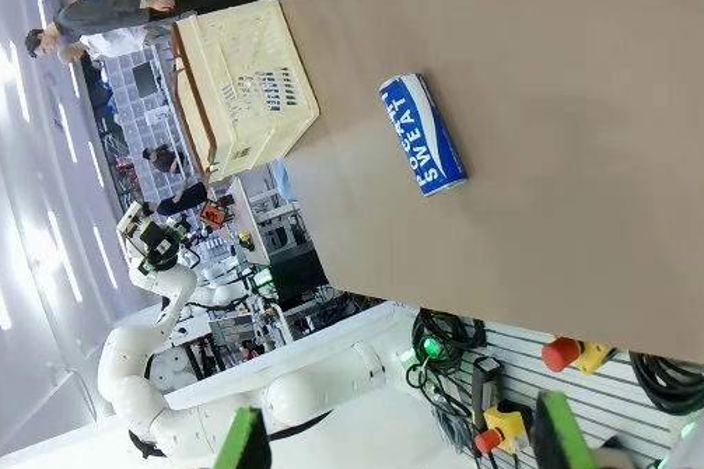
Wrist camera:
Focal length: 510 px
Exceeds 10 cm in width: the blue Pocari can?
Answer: No.
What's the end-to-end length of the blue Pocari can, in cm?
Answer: Approx. 12.9 cm.
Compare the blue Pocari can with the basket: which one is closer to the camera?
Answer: The blue Pocari can.
